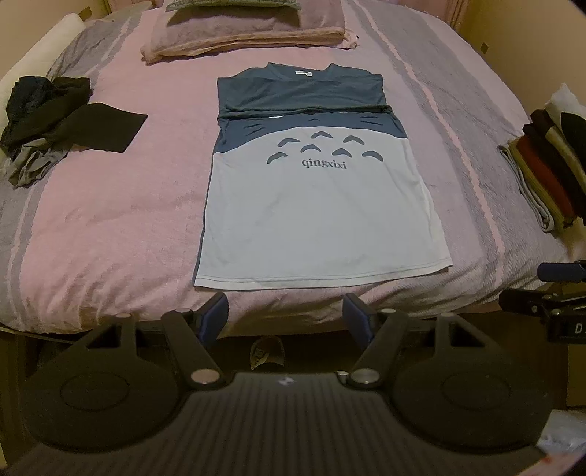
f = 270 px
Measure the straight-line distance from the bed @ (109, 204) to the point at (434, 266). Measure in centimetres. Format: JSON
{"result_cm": 69.2}

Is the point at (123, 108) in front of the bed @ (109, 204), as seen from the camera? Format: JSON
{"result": false}

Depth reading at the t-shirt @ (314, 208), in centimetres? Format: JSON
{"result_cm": 50.3}

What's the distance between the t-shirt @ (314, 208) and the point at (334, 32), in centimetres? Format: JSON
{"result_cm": 68.2}

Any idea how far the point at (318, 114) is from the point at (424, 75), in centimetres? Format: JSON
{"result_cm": 47.0}

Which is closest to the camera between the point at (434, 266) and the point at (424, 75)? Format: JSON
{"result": "point at (434, 266)"}

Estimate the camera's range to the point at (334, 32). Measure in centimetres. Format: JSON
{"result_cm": 70.4}

